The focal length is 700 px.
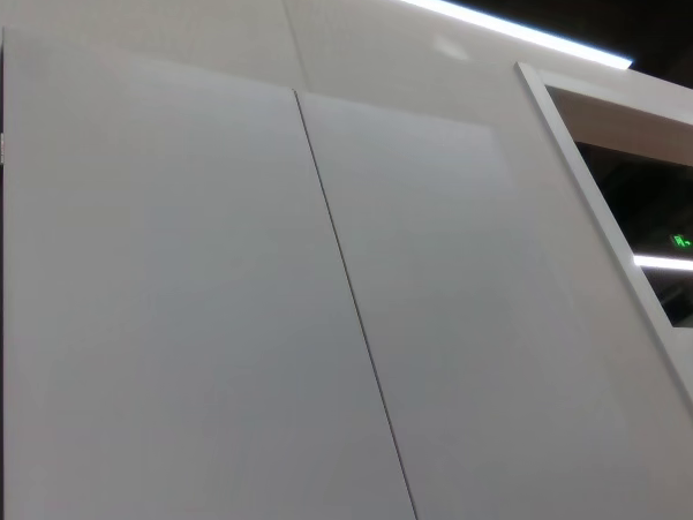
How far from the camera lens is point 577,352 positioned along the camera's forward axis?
40.49 inches

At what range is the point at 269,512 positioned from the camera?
64.7 cm

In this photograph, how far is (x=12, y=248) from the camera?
65.8 centimetres

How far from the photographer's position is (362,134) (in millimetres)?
1042

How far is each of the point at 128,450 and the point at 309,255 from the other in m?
0.325

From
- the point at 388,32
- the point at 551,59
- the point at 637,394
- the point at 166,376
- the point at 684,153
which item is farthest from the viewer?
the point at 684,153

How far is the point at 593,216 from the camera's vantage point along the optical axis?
4.191 ft

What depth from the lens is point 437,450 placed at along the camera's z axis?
0.789 meters

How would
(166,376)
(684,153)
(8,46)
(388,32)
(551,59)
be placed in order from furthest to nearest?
(684,153)
(551,59)
(388,32)
(8,46)
(166,376)

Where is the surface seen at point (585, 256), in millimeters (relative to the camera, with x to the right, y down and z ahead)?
(408, -6, 1190)

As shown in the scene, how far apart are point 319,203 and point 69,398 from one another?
410 mm

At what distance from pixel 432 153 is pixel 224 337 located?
534 millimetres

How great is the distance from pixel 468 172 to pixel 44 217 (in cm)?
67.2

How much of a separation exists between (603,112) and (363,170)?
87.0cm

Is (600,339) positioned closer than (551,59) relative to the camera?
Yes

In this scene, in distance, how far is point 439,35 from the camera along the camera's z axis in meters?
1.345

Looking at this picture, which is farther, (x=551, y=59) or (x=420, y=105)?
(x=551, y=59)

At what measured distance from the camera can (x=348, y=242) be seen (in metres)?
0.896

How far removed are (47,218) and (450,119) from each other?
0.723m

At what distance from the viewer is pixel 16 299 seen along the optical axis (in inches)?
24.95

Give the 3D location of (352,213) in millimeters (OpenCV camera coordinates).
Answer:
(8, -62, 931)

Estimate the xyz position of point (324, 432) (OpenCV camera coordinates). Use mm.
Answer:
(-23, 179, 723)

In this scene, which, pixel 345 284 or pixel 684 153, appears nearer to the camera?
pixel 345 284
